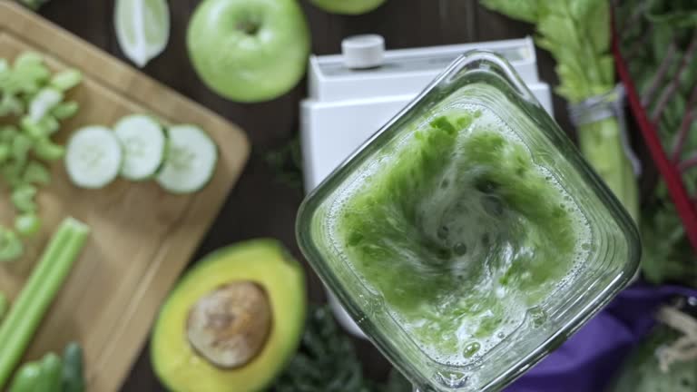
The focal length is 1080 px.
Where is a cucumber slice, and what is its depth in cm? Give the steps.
Pixel: (188, 160)
Endpoints: (178, 192), (197, 127)
Size in pixels = √((197 - 178)² + (192 - 127)²) = 68 px
Physical size ≈ 3.9 cm
Distance from the camera = focal length × physical size / size in pixels = 1080 × 3.9 / 68 = 61.9 cm
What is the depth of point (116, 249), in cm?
63.2
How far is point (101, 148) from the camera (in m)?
0.611
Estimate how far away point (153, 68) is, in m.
0.640
